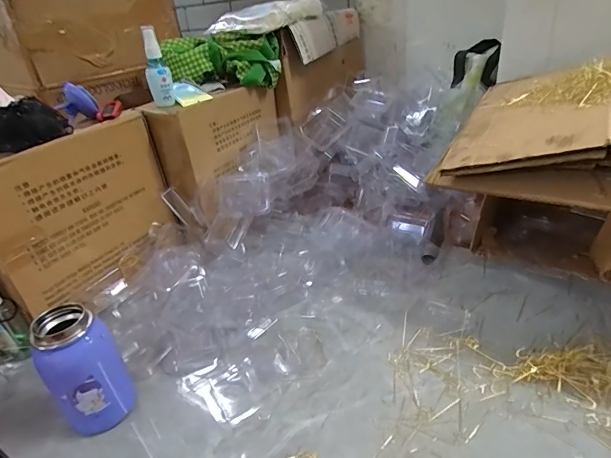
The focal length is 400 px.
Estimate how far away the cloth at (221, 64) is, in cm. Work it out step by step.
Endpoints: (164, 60), (280, 60)
True size ≈ 22.0 cm
Size in pixels = 280 - 164 = 116 px
Distance from the camera = focal length * true size / size in pixels = 400 * 22.0 / 116 = 75.9 cm
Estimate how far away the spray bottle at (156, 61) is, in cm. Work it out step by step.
Endpoints: (146, 25), (166, 107)
True size ≈ 13.5 cm
Size in pixels = sqrt((166 - 146)^2 + (107 - 25)^2) = 84 px
Distance from the camera = focal length * true size / size in pixels = 400 * 13.5 / 84 = 64.3 cm
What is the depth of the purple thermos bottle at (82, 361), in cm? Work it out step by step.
Endpoints: (50, 308), (110, 428)
True size ≈ 14.7 cm
Size in pixels = sqrt((110 - 50)^2 + (428 - 308)^2) = 134 px
Distance from the camera = focal length * true size / size in pixels = 400 * 14.7 / 134 = 43.9 cm
